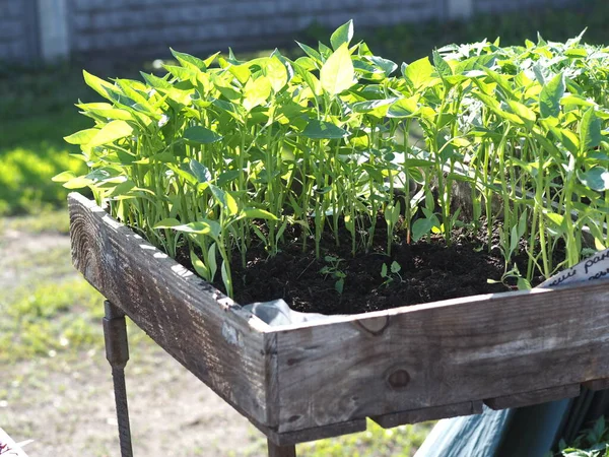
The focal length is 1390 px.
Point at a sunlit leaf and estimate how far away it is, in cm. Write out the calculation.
Position in the image: (338, 71)
Edge pixels: (331, 94), (345, 43)
Apparent size = √((345 - 331)² + (94 - 43)²) = 53 px
True size ≈ 6.3 cm
Depth = focal length · true size / apparent size = 1390 · 6.3 / 53 = 165.2 cm
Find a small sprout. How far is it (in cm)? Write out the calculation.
Position in the image: (334, 272)
Edge pixels: (328, 256), (342, 291)
Apparent size = √((342 - 328)² + (291 - 256)²) = 38 px
True size ≈ 4.7 cm
Depth = focal length · true size / apparent size = 1390 · 4.7 / 38 = 171.9 cm
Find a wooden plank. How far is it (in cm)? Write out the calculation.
Position in the image: (177, 310)
Edge pixels: (69, 208), (276, 417)
Apparent size = √((276 - 69)² + (417 - 208)²) = 294 px
True size ≈ 33.5 cm
Depth = focal length · true size / apparent size = 1390 · 33.5 / 294 = 158.4 cm
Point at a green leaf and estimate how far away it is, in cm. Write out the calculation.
Position in the image: (196, 227)
Edge pixels: (154, 225), (219, 229)
Apparent size = √((219 - 154)² + (229 - 225)²) = 65 px
True size ≈ 7.1 cm
Depth = focal length · true size / apparent size = 1390 · 7.1 / 65 = 151.8 cm
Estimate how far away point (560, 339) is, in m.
1.501
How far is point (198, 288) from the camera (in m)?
1.544
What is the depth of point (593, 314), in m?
1.506
